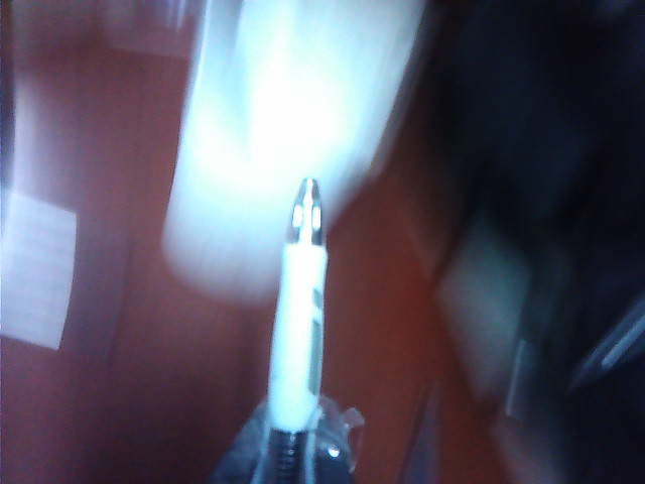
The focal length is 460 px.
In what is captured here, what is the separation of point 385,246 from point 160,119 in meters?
0.160

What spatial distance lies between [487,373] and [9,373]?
0.830 ft

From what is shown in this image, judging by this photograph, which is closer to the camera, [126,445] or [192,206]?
[126,445]

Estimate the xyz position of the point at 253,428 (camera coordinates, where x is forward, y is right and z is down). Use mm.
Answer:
(88, -15, 35)

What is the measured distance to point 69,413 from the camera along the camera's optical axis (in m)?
0.192

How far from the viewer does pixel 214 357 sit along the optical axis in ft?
0.738

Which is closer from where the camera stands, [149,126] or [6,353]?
[6,353]

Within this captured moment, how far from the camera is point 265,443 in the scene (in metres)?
0.087

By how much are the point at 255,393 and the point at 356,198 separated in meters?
0.146

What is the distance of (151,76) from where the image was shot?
0.289 meters

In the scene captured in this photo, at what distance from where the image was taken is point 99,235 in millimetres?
230

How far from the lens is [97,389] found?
0.656 ft

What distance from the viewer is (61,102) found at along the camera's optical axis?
25.4 cm

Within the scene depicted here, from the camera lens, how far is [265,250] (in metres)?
0.264

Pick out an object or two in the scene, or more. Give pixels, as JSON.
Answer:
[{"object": "clear-and-silver ballpoint", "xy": [300, 314]}]

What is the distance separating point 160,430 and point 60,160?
0.146 m

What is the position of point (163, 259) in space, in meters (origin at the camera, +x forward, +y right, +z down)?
(0.238, -0.087, 0.009)

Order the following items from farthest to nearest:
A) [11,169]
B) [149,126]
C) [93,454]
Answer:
[149,126] > [11,169] > [93,454]
